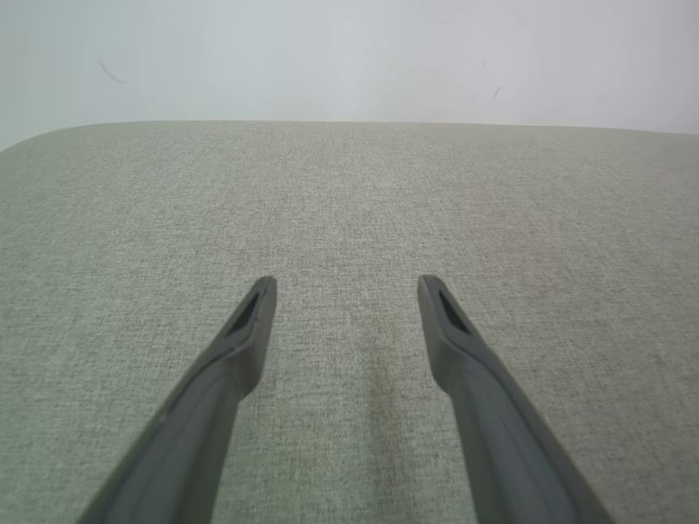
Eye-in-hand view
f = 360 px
Depth estimate for the surface at 121,20, please. -> The surface at 121,20 sits about 44.3 centimetres away.
How far away does the surface at 113,355 sit from the point where this was shot? -> Around 14.2 centimetres.
How much is the distance from the surface at 319,419 to the surface at 92,163? -> It comes to 27.6 centimetres.
